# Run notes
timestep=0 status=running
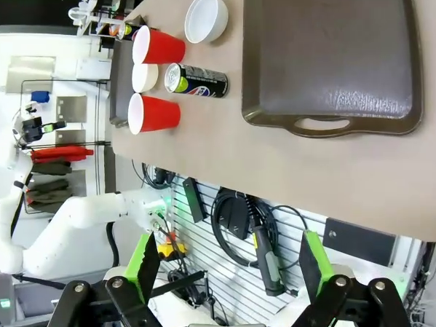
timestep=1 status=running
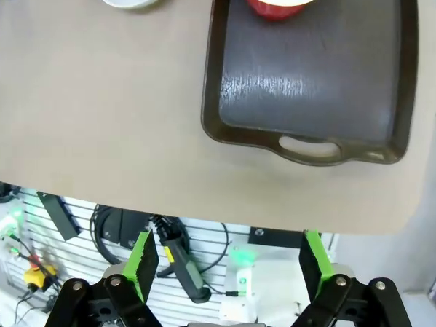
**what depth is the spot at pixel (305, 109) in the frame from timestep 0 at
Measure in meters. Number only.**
0.369

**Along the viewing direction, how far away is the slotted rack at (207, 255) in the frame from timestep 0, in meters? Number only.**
0.859

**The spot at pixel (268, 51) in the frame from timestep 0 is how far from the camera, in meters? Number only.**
0.411

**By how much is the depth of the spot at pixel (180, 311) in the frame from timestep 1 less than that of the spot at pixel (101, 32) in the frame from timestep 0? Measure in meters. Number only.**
2.192

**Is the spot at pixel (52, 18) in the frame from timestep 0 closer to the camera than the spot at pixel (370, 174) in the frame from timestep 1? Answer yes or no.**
no

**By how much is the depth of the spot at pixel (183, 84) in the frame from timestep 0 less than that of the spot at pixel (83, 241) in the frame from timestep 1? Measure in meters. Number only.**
0.169

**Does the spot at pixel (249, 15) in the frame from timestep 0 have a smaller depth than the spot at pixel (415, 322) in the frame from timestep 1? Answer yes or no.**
yes

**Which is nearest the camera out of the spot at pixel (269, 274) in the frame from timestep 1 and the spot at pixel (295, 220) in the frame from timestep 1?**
spot at pixel (295, 220) in the frame from timestep 1

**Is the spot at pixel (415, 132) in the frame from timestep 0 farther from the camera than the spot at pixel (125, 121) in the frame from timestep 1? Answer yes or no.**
no

